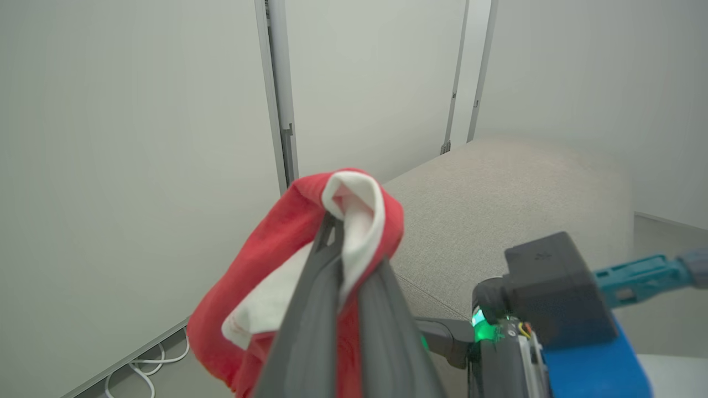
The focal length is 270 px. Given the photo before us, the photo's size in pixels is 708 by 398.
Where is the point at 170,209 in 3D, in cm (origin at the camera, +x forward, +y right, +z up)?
(56.8, -39.1, -3.9)

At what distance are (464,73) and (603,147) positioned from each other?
26.47 inches

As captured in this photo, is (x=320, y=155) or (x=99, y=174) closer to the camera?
(x=99, y=174)

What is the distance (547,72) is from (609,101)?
25.1cm

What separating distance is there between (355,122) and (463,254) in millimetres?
612

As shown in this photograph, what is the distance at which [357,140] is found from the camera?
970mm

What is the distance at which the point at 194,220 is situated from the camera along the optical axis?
61.5 cm

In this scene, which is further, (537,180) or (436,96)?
(436,96)

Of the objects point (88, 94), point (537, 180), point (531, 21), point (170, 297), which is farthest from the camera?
point (531, 21)

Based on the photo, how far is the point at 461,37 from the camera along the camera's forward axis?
4.201ft

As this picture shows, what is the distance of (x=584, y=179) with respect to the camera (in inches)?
28.79

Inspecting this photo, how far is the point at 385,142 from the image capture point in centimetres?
110.4

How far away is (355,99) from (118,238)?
2.359 feet

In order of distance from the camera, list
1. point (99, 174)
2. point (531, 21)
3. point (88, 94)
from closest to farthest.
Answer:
1. point (88, 94)
2. point (99, 174)
3. point (531, 21)

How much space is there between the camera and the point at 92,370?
529mm

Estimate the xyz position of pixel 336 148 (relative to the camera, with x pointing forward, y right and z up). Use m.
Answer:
(0.901, -0.057, 0.143)

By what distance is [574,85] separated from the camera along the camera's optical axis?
103.4 centimetres

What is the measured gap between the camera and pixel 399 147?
1.20 m

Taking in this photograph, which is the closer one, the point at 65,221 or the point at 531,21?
the point at 65,221

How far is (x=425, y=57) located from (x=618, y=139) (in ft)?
2.66

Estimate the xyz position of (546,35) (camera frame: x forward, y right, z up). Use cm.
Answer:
(105.0, 77.2, 62.8)

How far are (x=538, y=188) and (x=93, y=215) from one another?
945 millimetres

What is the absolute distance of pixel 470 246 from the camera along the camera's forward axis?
46.8 centimetres
